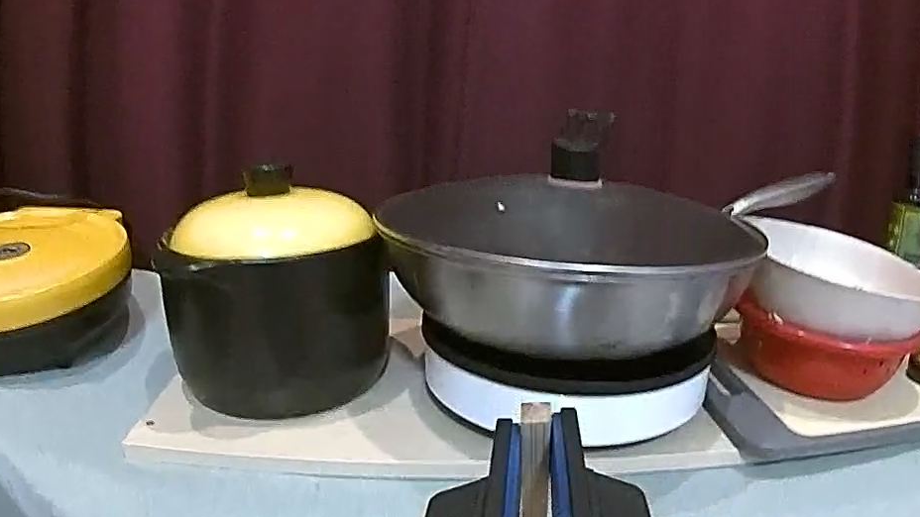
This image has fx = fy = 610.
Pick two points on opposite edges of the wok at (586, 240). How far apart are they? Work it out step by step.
True size ≈ 29.0 cm
Opposite edges: (405, 193), (747, 283)
Size in pixels = √((747 - 405)² + (283 - 193)²) = 354 px
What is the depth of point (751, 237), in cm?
47.8
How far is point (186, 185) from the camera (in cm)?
79.1
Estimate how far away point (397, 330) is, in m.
0.66
